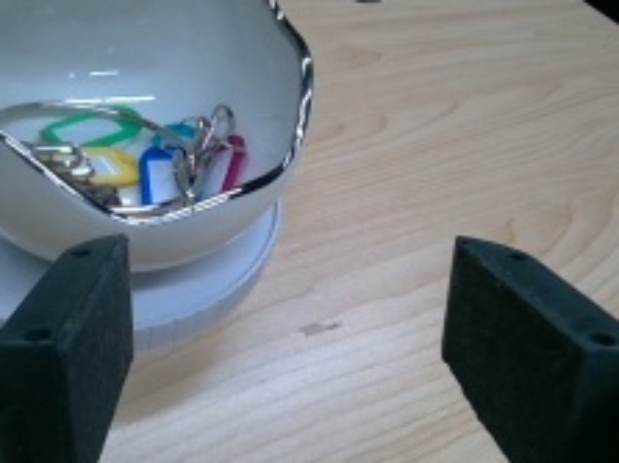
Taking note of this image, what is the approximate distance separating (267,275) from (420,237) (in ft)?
0.292

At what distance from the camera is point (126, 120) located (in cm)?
26.2

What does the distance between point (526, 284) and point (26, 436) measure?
2.73 inches

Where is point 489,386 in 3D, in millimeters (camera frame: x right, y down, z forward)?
(27, 23, 93)

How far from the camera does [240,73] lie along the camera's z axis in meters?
0.252

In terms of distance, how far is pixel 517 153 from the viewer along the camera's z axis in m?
0.393

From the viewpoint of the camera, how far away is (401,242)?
1.004 feet

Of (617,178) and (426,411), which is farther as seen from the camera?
(617,178)

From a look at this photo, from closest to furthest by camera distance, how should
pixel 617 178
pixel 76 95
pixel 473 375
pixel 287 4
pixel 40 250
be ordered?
pixel 473 375 → pixel 40 250 → pixel 76 95 → pixel 617 178 → pixel 287 4

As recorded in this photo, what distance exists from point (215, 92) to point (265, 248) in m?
0.071

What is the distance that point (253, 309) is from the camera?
250 millimetres

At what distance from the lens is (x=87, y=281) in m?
0.081

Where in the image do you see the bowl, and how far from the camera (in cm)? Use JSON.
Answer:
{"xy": [62, 67], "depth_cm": 24.8}

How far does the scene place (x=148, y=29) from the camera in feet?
0.824

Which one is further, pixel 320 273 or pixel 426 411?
pixel 320 273

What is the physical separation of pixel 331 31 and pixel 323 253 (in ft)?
0.697

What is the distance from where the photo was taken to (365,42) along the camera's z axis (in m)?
0.437

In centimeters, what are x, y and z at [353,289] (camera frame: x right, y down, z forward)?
(1.9, 2.6, 27.5)
